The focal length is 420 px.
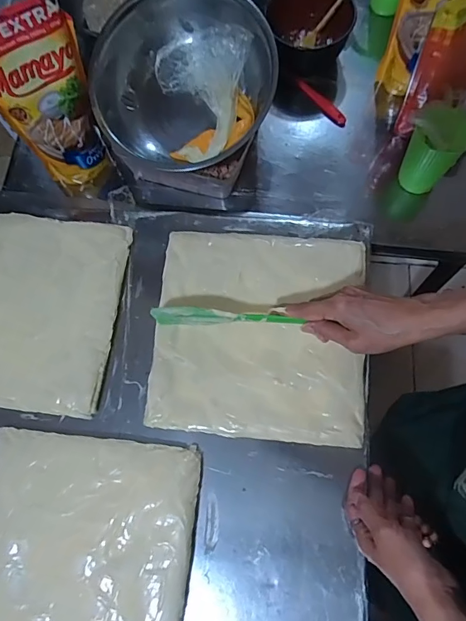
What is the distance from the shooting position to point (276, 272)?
0.531 metres

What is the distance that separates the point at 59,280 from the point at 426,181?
1.777 ft

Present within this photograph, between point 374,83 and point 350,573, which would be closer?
point 350,573

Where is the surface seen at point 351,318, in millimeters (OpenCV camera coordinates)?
(117, 8, 412)

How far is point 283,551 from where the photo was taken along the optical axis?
45.5 cm

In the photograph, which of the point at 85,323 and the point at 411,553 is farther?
the point at 85,323

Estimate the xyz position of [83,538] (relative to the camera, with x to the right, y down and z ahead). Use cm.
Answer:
(-16.4, 25.0, 45.4)

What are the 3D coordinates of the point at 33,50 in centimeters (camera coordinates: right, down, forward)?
(-24.2, -31.6, 52.3)

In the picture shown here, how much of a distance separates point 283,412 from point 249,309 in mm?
132

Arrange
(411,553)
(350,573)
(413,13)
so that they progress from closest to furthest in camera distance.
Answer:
(411,553)
(350,573)
(413,13)

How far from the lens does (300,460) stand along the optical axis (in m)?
0.480

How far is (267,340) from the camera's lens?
502 mm

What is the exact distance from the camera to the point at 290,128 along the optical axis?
27.45 inches

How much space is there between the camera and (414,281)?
1.271 metres

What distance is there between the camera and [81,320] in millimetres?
530

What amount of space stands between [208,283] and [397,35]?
0.487 metres

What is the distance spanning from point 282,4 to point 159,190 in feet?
1.231

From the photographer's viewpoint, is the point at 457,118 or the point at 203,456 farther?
the point at 457,118

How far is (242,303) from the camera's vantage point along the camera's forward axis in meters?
0.525

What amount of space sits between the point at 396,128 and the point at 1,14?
22.05 inches

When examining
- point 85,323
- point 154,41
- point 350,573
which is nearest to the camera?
point 350,573

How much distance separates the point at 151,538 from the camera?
1.469 ft

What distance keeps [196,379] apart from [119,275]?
17.0 cm
